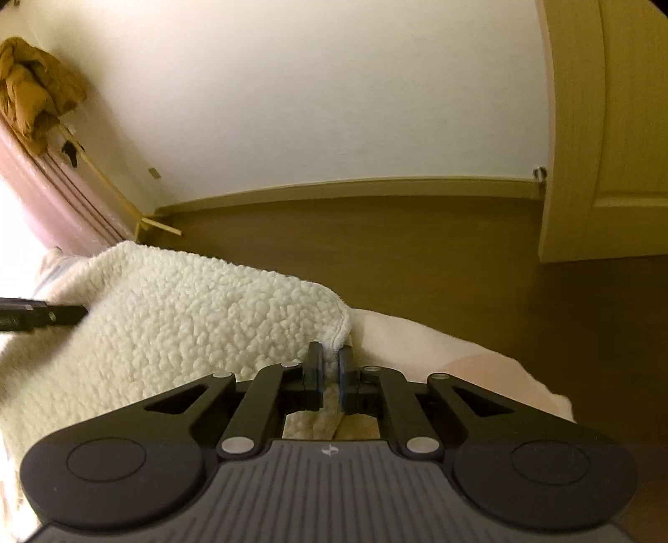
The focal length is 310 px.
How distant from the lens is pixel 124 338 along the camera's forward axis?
150 mm

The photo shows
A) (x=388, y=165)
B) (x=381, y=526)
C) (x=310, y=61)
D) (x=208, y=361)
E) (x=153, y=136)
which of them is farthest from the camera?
(x=153, y=136)

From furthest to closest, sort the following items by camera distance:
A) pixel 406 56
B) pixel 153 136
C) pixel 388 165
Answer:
pixel 153 136 > pixel 388 165 > pixel 406 56

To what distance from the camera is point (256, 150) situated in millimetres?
1214

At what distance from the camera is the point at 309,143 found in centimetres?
109.8

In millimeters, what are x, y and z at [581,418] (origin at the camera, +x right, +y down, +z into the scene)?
(548, 291, 473)

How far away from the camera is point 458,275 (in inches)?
33.18

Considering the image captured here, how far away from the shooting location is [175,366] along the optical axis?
0.433 ft

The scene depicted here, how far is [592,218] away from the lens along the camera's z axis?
569 mm

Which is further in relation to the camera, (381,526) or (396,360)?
(396,360)

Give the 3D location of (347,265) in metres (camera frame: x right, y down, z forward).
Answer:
(0.052, -0.066, 1.032)

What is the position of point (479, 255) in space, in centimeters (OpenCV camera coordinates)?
(43.7, -8.8, 84.9)

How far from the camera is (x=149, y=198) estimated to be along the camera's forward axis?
183.5 centimetres

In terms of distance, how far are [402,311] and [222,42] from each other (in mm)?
1086

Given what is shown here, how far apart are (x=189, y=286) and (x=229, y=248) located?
1.267 metres

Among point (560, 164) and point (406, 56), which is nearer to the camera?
point (560, 164)

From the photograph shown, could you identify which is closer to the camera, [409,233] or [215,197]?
[409,233]

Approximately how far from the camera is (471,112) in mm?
764

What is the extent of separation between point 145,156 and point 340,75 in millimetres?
1283

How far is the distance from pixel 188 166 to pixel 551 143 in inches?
62.25

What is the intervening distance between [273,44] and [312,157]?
1.598ft

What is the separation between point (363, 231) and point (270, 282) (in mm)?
963

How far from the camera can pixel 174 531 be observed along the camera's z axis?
0.032m
